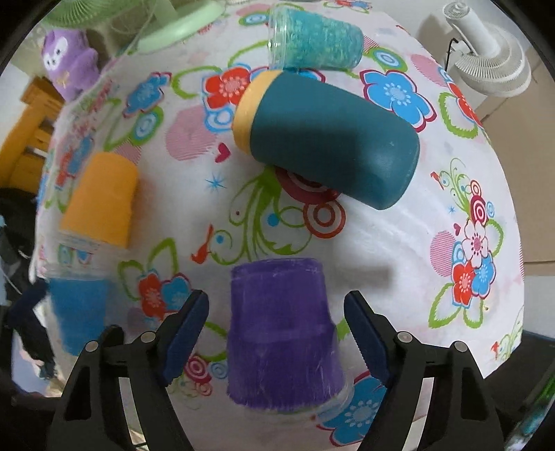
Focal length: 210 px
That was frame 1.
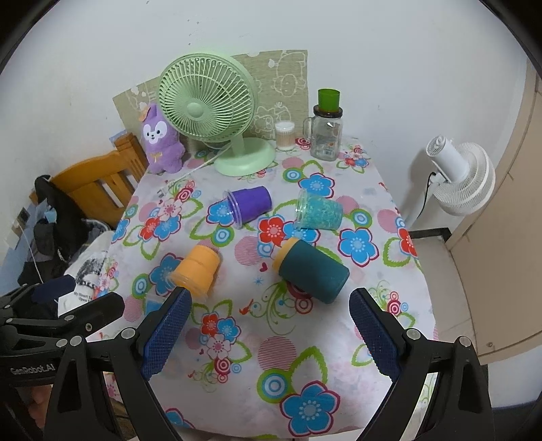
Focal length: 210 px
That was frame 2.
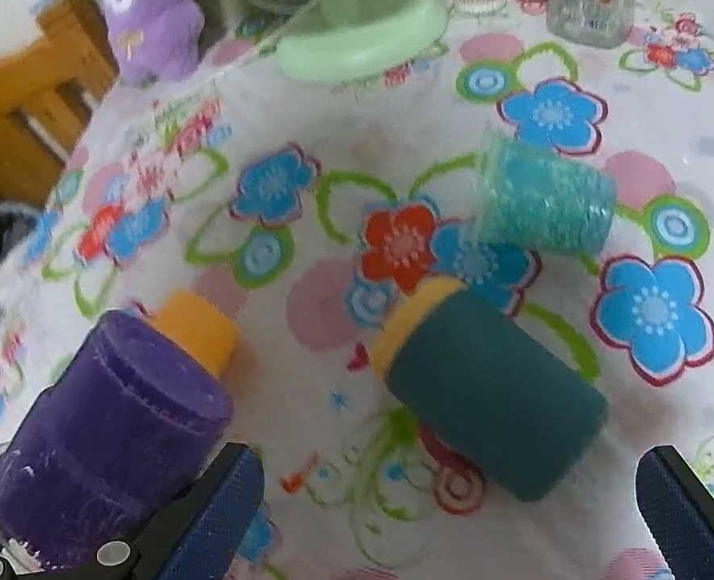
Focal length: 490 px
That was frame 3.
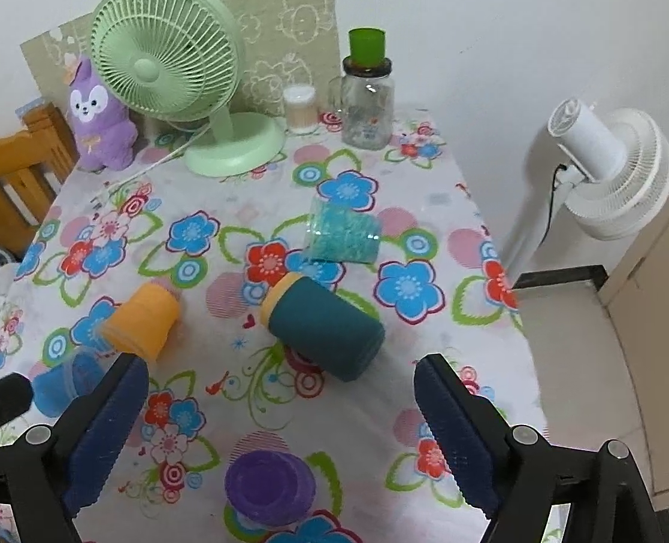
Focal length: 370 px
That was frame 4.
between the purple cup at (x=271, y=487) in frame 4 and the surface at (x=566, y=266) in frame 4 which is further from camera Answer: surface at (x=566, y=266) in frame 4
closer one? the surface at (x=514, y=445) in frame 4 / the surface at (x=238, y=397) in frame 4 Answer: surface at (x=514, y=445) in frame 4
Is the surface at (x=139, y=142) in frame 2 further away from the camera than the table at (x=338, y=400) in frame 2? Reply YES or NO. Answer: YES
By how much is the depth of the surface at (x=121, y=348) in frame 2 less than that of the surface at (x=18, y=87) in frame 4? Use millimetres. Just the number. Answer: 413
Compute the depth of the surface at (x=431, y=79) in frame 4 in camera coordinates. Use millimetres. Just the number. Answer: 613
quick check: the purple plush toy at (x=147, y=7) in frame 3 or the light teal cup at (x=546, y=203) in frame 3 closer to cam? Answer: light teal cup
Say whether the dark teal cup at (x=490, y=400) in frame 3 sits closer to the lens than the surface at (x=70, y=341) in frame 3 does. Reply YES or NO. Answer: YES
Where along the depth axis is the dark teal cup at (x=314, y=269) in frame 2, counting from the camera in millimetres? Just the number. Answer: 295
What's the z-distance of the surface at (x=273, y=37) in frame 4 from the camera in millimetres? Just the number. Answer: 524
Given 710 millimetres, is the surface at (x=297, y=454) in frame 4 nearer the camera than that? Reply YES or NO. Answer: YES
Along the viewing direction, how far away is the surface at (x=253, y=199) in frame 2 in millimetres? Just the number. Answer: 388
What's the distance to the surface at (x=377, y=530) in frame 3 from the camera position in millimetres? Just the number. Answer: 243
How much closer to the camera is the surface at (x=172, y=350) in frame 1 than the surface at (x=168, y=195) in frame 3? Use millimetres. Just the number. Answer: 351
